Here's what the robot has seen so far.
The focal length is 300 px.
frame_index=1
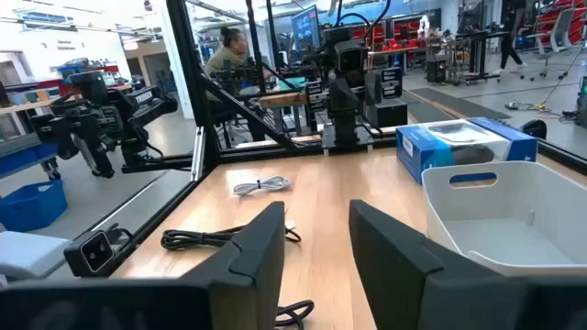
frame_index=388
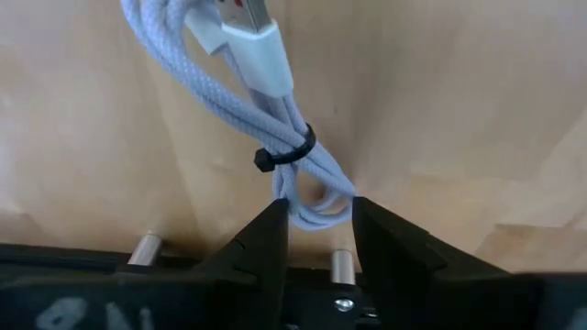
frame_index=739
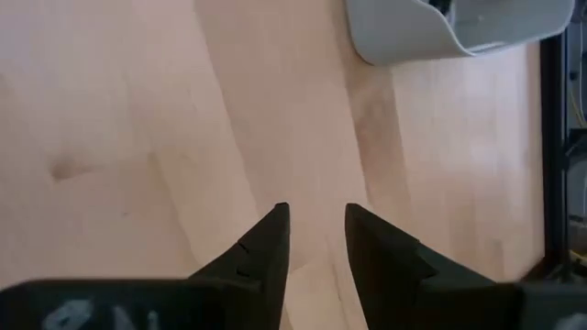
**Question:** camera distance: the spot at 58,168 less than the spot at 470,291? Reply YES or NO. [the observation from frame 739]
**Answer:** NO

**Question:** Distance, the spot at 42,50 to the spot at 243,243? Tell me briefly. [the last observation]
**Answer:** I get 14.7 centimetres.

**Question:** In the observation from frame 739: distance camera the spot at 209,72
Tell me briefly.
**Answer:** 17.6 centimetres or so.

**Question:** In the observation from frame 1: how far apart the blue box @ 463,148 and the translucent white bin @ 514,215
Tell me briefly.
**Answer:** ~15.1 centimetres

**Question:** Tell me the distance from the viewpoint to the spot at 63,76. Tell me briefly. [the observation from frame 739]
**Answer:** Roughly 14.6 centimetres.

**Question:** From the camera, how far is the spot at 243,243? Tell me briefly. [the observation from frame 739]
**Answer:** Around 7.1 centimetres.

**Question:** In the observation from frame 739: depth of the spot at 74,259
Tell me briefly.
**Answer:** 16.1 centimetres.

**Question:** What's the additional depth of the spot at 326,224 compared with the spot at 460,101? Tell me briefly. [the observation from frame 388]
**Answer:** The spot at 326,224 is 2.7 centimetres farther back.

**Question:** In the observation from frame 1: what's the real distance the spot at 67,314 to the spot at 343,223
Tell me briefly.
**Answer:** Estimated: 44.5 centimetres.

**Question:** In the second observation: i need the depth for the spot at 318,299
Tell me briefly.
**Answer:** About 14.0 centimetres from the camera.

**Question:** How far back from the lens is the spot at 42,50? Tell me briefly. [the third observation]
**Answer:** The spot at 42,50 sits about 14.0 centimetres away.

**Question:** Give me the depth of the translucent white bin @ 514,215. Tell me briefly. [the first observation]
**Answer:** Estimated at 39.7 centimetres.

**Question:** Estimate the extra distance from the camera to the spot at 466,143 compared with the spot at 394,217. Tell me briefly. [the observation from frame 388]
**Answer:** Around 2.0 centimetres, I think.

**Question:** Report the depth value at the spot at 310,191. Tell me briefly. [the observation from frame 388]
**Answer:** 12.6 centimetres.

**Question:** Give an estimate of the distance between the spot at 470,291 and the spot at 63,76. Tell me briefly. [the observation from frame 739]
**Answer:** Roughly 18.5 centimetres.

